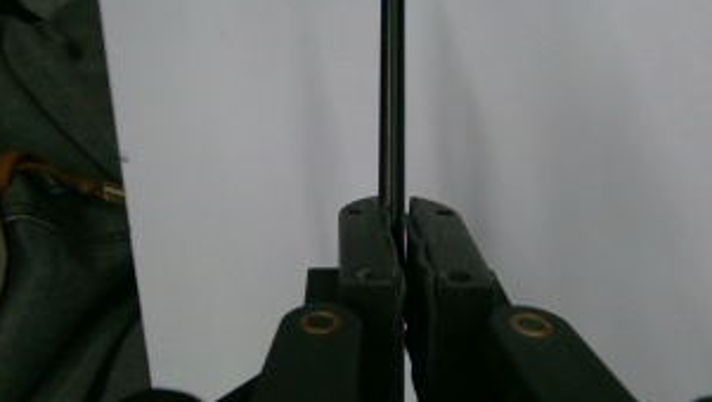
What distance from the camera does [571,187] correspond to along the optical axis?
161 millimetres

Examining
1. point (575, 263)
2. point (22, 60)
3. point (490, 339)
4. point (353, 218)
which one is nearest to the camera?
point (490, 339)

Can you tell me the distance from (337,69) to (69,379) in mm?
209

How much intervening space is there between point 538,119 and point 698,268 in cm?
6.4

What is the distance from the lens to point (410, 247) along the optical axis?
0.299 feet

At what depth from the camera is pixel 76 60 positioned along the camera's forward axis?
0.301 meters

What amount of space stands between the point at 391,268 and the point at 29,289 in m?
0.239

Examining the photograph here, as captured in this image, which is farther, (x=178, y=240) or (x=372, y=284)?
(x=178, y=240)

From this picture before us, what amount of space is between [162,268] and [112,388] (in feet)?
0.451

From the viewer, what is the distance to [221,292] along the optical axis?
6.30 inches

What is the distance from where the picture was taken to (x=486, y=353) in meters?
0.068

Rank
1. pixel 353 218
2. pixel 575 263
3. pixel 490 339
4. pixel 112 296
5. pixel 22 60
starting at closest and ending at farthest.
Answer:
1. pixel 490 339
2. pixel 353 218
3. pixel 575 263
4. pixel 112 296
5. pixel 22 60

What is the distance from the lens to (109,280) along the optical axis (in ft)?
0.908

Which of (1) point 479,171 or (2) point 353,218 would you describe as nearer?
(2) point 353,218

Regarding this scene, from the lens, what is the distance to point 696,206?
15.6cm

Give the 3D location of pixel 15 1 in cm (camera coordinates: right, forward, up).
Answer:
(-29.1, 42.7, 17.1)

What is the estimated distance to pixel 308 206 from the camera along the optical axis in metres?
0.166

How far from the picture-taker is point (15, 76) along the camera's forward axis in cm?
30.3

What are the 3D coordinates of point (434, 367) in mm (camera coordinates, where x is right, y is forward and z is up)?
(11, 75, -24)

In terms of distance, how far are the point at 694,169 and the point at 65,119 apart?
1.024ft

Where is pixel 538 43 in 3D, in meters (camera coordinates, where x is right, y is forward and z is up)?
(0.062, 0.176, 0.053)

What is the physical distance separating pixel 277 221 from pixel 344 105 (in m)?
0.046
